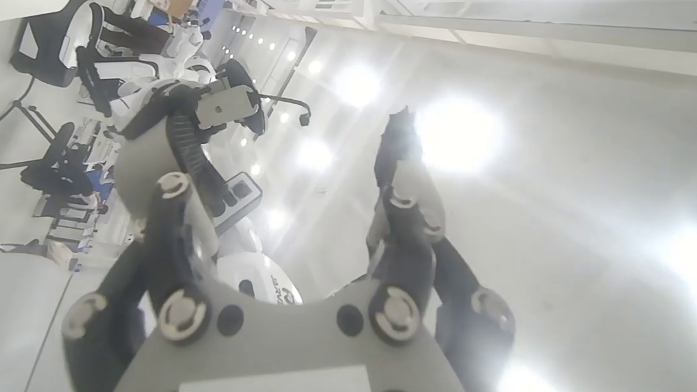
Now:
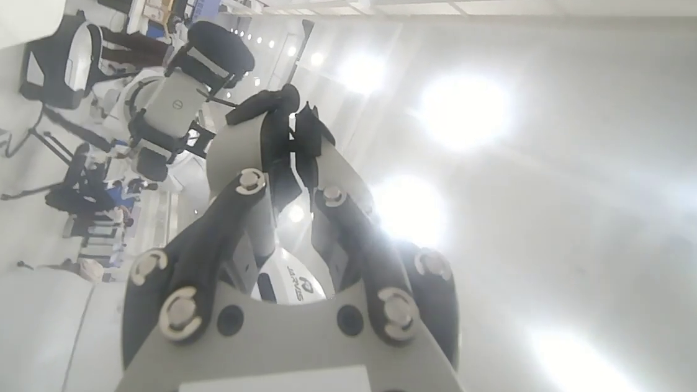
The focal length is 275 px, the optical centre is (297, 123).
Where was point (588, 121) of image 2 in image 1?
[569, 160]
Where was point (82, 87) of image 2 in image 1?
[76, 65]
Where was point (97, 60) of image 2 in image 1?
[95, 40]
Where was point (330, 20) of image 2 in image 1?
[333, 31]
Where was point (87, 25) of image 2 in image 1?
[90, 3]
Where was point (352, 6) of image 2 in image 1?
[356, 20]
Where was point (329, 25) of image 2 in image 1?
[331, 36]
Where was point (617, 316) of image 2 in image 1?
[577, 353]
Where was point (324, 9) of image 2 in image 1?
[328, 19]
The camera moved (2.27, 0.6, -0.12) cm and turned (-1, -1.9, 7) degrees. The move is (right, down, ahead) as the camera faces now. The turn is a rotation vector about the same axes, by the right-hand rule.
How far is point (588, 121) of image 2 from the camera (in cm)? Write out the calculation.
Match in image 1: (569, 160)
Lens distortion: small
Corrected for the turn = (569, 160) rotated by (1, 1.9, -7) degrees = (590, 121)
Parallax in x = 590 − 588 = 2 px, too small to triangulate
Estimated depth ≈ 329.5 cm
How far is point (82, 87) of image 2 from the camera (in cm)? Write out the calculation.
Match in image 1: (76, 65)
Lens distortion: small
Corrected for the turn = (76, 65) rotated by (1, 1.9, -7) degrees = (84, 88)
Parallax in x = 84 − 82 = 2 px, too small to triangulate
Estimated depth ≈ 214.5 cm
